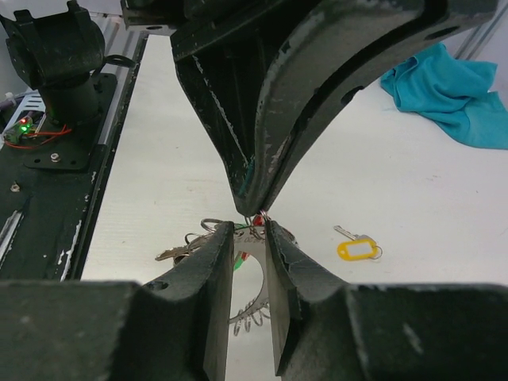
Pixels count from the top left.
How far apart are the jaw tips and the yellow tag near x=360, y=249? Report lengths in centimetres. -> Approximately 25 centimetres.
